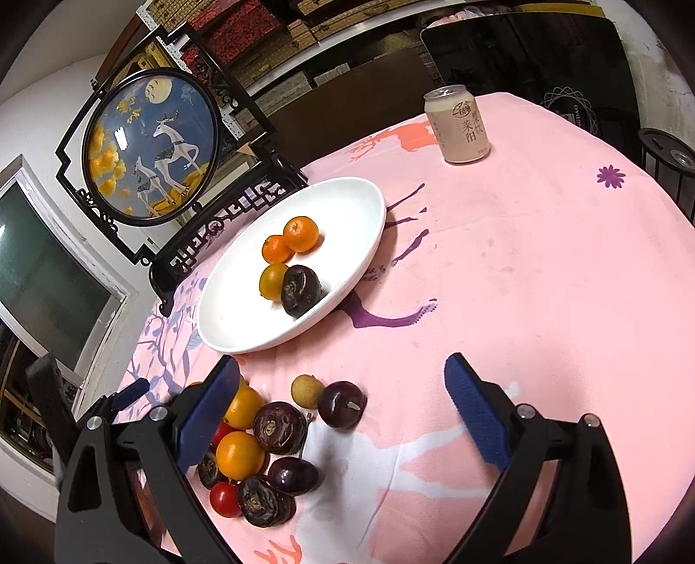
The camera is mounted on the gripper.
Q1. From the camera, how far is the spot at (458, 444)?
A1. roughly 11.5 cm

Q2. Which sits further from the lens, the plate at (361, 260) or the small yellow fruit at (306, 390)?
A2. the plate

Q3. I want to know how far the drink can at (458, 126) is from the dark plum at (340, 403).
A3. roughly 29.1 cm

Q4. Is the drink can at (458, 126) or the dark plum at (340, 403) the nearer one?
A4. the dark plum

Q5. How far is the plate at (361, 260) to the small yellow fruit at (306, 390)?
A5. roughly 10.2 cm

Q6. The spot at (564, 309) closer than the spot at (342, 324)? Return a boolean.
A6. true

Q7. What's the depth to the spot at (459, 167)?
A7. roughly 27.5 cm

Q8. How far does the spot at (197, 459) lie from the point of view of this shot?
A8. roughly 6.6 cm

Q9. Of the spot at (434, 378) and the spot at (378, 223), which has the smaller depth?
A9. the spot at (434, 378)

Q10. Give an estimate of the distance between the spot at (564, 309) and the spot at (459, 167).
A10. roughly 21.6 cm

